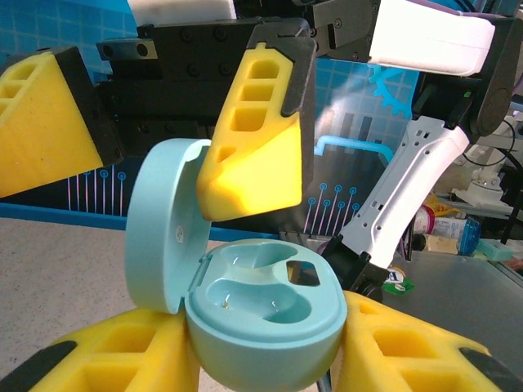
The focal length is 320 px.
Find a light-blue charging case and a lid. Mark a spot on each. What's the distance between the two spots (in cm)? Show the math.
Light-blue charging case: pixel (265, 332), depth: about 6.7 cm
Lid: pixel (167, 232), depth: about 6.8 cm
Difference across the image: about 3.0 cm
Depth difference = 6.8 - 6.7 = 0.1 cm
Total distance = sqrt(difference across the image^2 + depth difference^2) = sqrt(3.0^2 + 0.1^2) = 3.0 cm
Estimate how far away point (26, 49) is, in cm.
58.0
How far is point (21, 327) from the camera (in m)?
0.399
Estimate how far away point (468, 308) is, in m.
0.602
